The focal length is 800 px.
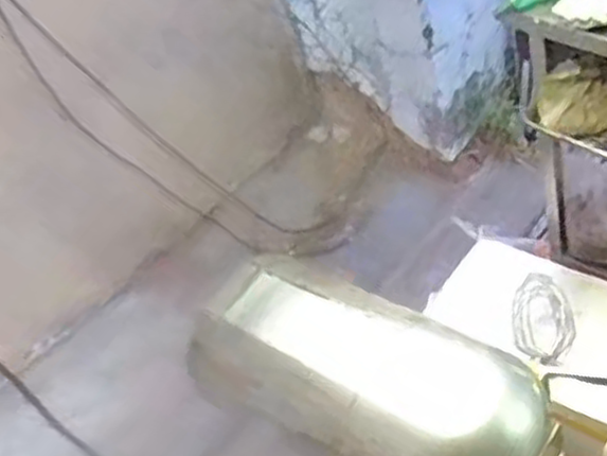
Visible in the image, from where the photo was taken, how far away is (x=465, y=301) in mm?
1618

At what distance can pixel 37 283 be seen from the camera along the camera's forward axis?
2.880 m

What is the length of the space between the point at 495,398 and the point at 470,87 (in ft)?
6.381

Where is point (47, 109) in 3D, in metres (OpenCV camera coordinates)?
(-0.648, -0.312, 2.440)

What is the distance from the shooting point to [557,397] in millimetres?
1273

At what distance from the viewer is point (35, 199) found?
2.666m

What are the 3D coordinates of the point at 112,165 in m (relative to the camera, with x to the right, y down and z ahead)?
(-0.515, -0.174, 2.574)

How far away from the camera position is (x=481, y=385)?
2.794ft

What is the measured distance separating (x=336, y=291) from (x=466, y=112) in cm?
184.2

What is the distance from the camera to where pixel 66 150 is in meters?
2.517

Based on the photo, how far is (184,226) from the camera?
274.5 centimetres

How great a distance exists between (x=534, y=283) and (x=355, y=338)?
21.55 inches

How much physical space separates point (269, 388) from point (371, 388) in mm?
122

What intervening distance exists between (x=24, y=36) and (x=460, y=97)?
123.8 centimetres

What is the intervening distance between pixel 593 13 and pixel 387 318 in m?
0.540

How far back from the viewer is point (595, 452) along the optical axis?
1.342 metres

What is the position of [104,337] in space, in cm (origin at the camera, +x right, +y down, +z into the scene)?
(-59.6, 35.9, 280.4)

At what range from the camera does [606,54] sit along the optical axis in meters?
1.103
